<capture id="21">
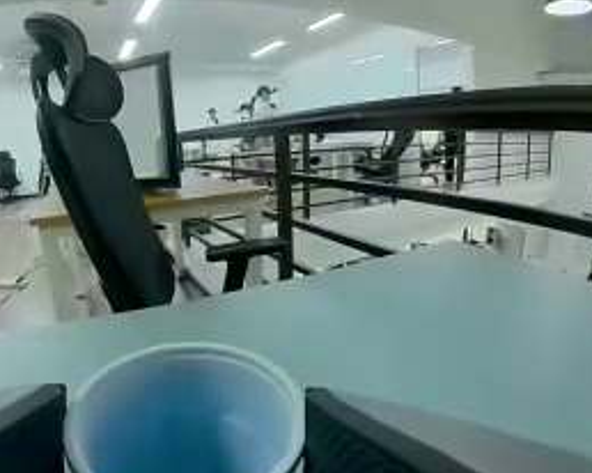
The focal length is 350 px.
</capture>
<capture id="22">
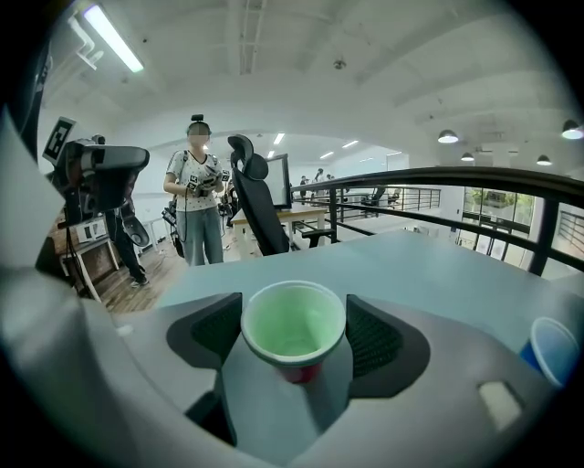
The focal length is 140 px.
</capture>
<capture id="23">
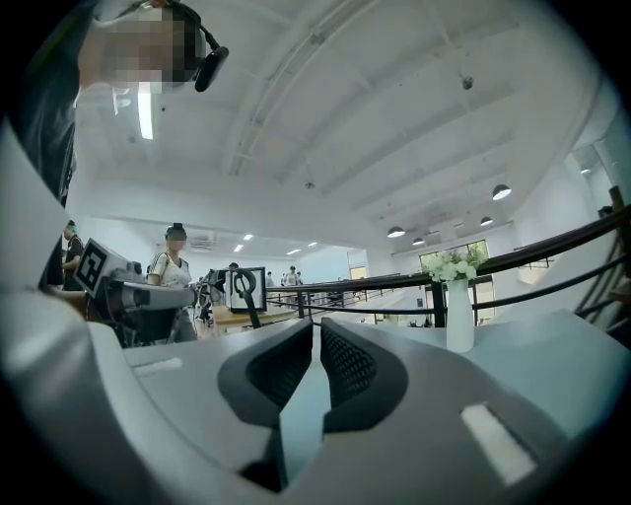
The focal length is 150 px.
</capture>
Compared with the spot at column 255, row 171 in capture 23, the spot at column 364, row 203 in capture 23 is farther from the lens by 186 cm.
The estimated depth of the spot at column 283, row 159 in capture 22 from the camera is 107 cm.
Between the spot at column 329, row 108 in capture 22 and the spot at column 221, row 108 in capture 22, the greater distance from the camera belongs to the spot at column 329, row 108 in capture 22.
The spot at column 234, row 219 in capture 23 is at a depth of 290 cm.
